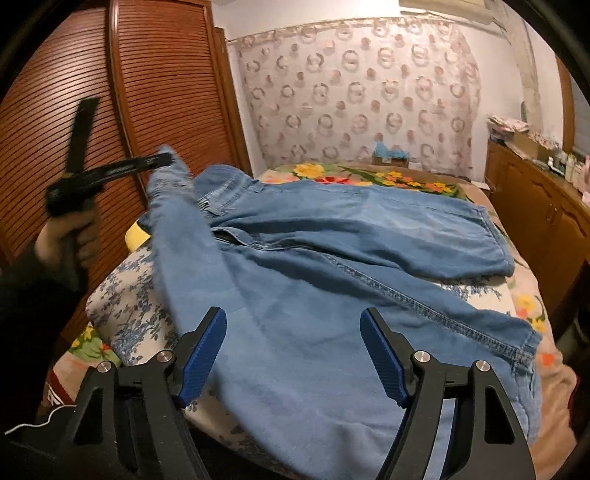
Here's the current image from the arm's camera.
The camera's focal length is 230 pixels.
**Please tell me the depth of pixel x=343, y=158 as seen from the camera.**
2.027 metres

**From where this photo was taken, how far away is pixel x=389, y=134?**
1.732 metres

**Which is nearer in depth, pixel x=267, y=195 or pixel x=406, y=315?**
pixel x=406, y=315

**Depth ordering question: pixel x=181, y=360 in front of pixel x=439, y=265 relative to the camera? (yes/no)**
yes

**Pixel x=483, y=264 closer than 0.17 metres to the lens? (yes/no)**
no

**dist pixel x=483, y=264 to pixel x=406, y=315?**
0.178 metres

